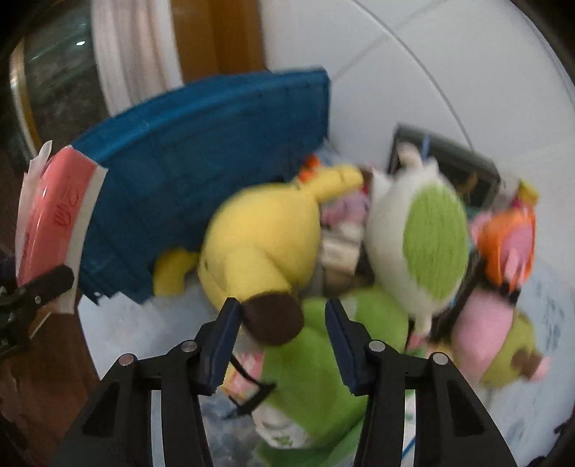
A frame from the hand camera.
### What's the spatial distance between point <190, 370> and point <162, 148> in centimeters?
Roughly 25.4 centimeters in a straight line.

### Between point <180, 246> and point <190, 370>, which is nearer the lens?
Point <190, 370> sits closer.

### I'm trying to figure out how much farther back point <202, 404> is than point <103, 241>. Any idea in centimeters?
3.3 centimeters.

### checking depth order, point <384, 108> or point <189, 137> nearer the camera?
Point <189, 137> is the nearer one.

### How far off is point <189, 137> from point <103, 241> in centimeters?
approx 17.6 centimeters

